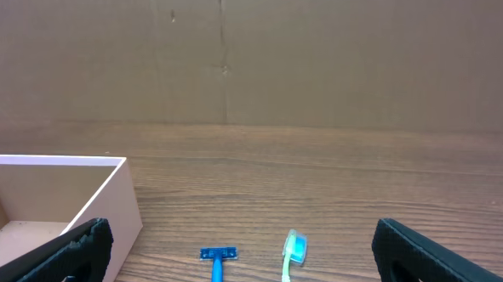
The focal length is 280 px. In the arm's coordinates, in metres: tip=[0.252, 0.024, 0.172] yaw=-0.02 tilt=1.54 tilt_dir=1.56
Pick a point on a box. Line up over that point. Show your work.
Box: pixel (37, 194)
Where the gripper would land: below the picture
Offset right in the picture ≈ -0.258 m
Offset up in the picture ≈ 0.203 m
Picture right, in the arm's axes = (cos(yaw), sin(yaw)) = (cos(-0.02), sin(-0.02)) = (1.000, -0.020)
Picture up, in the arm's axes = (-sin(yaw), cos(yaw)) = (0.020, 1.000)
Move = offset right × picture right + offset up × picture up = -0.258 × (1.000, -0.020) + 0.203 × (0.020, 1.000) = (-0.254, 0.208) m
Target = tip + move = (0.252, 0.024) + (-0.254, 0.208) = (-0.002, 0.232) m
Length of the move = √((-0.254)² + 0.208²) = 0.328 m
Lined up before moving (within 0.02 m)? 0.328 ≥ 0.02, so no
